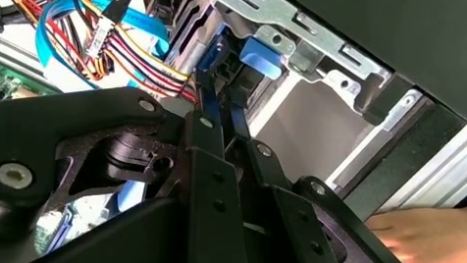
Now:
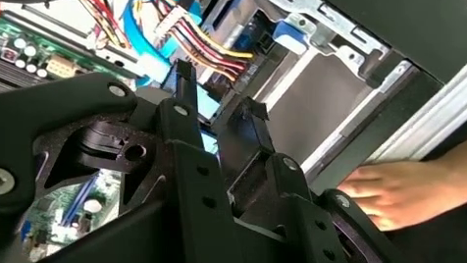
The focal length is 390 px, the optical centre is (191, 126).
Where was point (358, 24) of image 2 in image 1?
[348, 39]
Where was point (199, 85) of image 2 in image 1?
hidden
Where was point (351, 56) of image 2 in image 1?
[344, 83]
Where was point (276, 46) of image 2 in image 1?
[246, 69]
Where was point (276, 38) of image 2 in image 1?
[243, 58]
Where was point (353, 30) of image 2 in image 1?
[342, 49]
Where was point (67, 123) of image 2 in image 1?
on the gripper
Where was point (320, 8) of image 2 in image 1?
[296, 18]
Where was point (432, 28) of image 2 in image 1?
[447, 46]
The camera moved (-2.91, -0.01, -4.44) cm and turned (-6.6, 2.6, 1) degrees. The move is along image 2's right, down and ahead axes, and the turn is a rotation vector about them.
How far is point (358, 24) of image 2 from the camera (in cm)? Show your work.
Match in image 1: (348, 39)
Lens distortion: small
Corrected for the turn = (348, 39) rotated by (6.6, -2.6, -1) degrees = (331, -10)
Disparity in y = -10 - 24 = -34 px
Pixels from centre = -10 - 126 = -136 px
Depth = (focal length * move down - pixels from centre * move ahead) / disparity = (390 * (-0.01) - (-136) * (-4.44)) / (-34) = (-3.9 - 603.84) / (-34) = -607.74 / (-34) = 17.9 cm
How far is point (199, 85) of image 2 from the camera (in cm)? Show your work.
Match in image 1: hidden, so can't triangulate
Estimated depth ~ 21.7 cm
